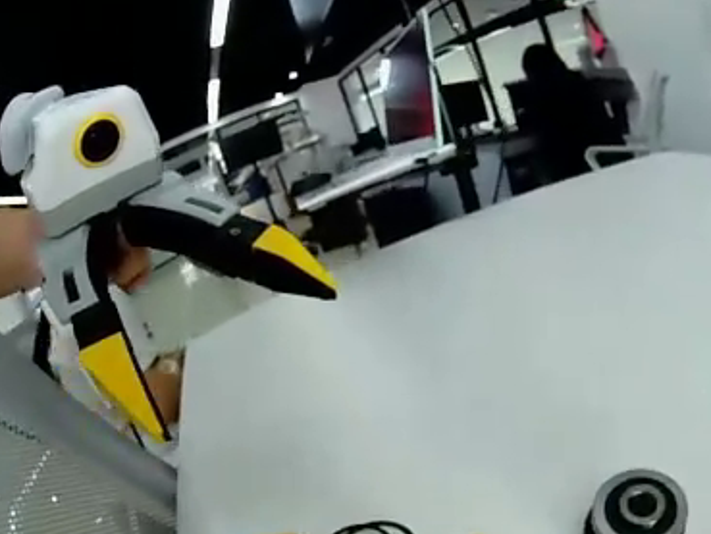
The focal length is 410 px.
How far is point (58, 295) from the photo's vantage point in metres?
0.153

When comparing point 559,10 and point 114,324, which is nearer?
point 114,324

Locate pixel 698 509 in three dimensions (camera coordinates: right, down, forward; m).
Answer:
(0.145, 0.095, 0.103)

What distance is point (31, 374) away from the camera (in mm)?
211

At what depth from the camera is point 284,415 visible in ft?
0.926

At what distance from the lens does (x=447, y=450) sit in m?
0.199

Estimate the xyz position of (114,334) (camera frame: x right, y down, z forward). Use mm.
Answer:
(-98, 23, 143)

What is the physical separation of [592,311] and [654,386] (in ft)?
0.333

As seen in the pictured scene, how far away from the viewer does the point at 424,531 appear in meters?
0.154

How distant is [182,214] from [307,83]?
558.9cm

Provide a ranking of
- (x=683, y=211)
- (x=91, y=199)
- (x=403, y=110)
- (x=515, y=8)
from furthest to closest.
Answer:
(x=515, y=8)
(x=403, y=110)
(x=683, y=211)
(x=91, y=199)

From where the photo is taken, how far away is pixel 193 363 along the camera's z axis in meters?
0.443

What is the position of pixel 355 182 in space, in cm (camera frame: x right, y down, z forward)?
(-0.1, -13.3, 62.9)

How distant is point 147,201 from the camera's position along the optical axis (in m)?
0.206

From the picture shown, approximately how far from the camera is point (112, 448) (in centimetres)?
23.3

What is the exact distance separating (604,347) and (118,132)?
318 millimetres

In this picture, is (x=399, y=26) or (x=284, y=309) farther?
(x=399, y=26)

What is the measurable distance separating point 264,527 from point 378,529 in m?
0.067

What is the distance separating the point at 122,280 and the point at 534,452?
0.868 feet

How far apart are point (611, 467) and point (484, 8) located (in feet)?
14.636

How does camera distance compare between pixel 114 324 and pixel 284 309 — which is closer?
pixel 114 324

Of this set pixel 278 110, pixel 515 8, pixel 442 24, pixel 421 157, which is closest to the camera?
pixel 421 157

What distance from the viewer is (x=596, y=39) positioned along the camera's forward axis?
193.8 centimetres
